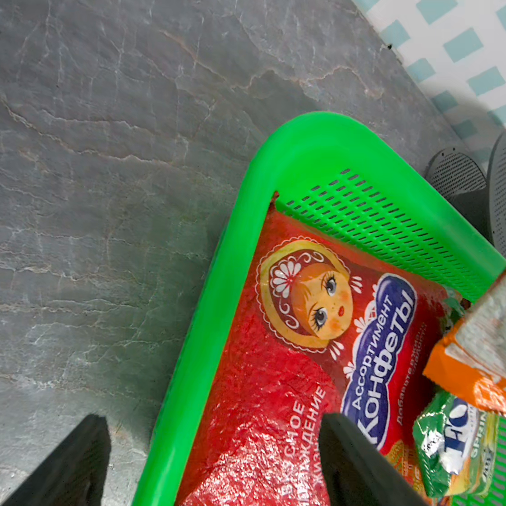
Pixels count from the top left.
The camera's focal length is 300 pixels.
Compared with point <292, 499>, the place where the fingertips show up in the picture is higher.
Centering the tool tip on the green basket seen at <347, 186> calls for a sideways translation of 9 cm to the right.
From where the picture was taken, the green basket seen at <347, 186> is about 20 cm away.
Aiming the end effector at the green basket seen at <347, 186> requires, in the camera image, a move up.
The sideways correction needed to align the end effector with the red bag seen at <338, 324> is 9 cm to the right.
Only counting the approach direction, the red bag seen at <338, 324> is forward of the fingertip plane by 10 cm.
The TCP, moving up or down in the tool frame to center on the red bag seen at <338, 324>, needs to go 4 cm down.
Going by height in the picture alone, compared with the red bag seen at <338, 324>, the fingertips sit lower.
